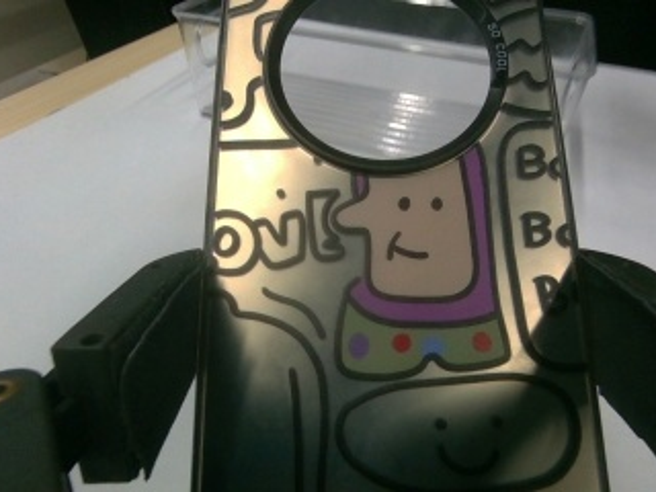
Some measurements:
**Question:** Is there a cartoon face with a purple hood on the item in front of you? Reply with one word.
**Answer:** Yes

**Question:** I'm wondering how far pixel (259,83) is from the case at (402,255). Answer in meters. Round it. Leave out the unit.
**Answer:** 0.05

**Question:** Can you tell how far the case at (402,255) is from the camera in meters? Round it. Leave out the unit.
**Answer:** 0.09

**Question:** Camera-wise, pixel (597,101) or pixel (259,83), which is closer?
**Answer:** pixel (259,83)

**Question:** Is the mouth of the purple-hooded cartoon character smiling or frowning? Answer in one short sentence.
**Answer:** The cartoon character's mouth is smiling.

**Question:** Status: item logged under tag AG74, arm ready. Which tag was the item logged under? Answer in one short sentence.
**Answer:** The item was logged under tag AG74.

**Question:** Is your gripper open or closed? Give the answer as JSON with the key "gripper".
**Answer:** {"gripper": "open"}

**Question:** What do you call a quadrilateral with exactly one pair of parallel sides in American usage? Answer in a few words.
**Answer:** A trapezoid

**Question:** Need depth of pixel (64,228) from the camera. Answer in meters. Round it. Leave out the unit.
**Answer:** 0.25

